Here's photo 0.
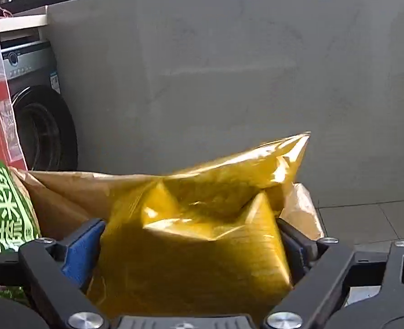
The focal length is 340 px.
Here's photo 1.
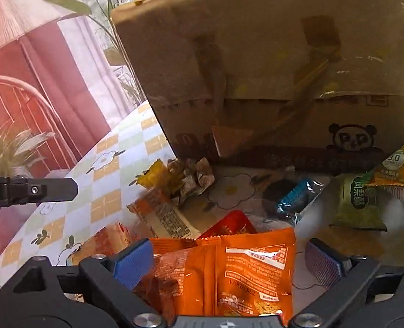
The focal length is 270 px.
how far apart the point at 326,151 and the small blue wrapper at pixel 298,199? 0.2 ft.
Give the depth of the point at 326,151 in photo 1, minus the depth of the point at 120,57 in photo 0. -3.4 ft.
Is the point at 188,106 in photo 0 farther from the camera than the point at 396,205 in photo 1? Yes.
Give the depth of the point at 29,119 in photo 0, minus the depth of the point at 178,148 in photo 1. 2.4 ft.
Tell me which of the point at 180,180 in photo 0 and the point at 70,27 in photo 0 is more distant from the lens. The point at 70,27 in photo 0.
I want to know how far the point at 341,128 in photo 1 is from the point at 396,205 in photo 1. 0.3 ft.
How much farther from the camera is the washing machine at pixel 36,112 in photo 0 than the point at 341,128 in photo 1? 3.0 ft.
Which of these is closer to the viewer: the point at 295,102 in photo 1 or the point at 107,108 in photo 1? The point at 295,102 in photo 1.
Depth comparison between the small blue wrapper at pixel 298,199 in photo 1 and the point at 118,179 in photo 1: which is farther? The point at 118,179 in photo 1.
